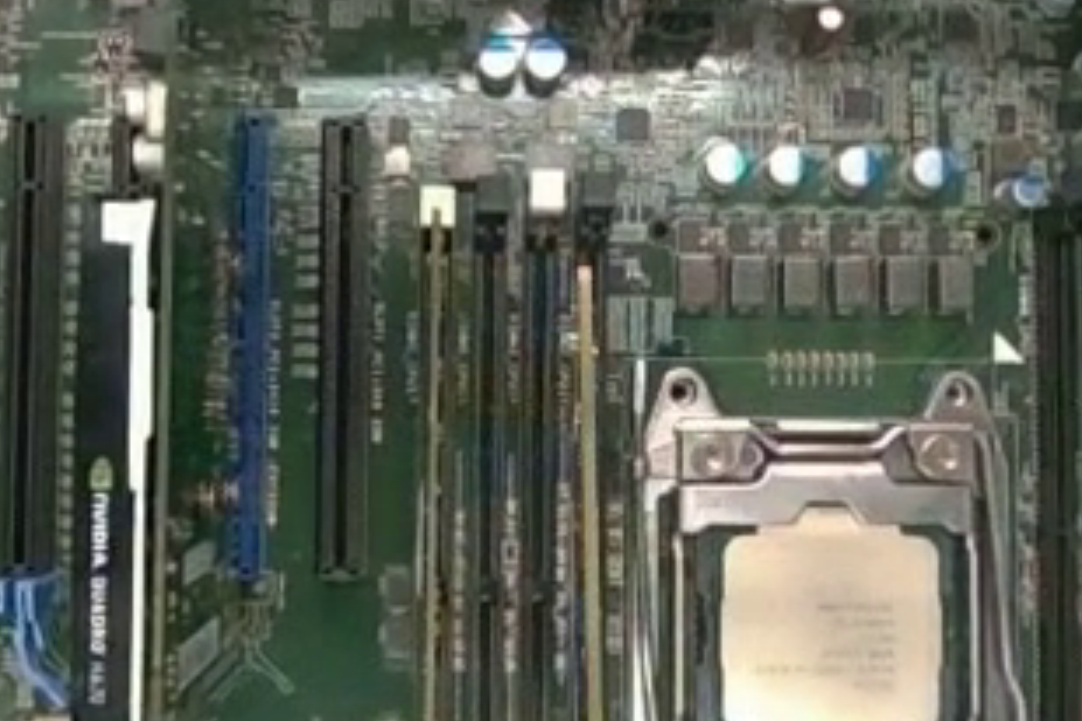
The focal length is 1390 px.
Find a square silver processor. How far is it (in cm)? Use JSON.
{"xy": [828, 694], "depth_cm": 26.9}
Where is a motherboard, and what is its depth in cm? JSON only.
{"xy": [327, 407], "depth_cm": 27.1}
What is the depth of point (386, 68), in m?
0.280
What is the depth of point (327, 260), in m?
0.269
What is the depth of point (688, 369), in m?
0.276
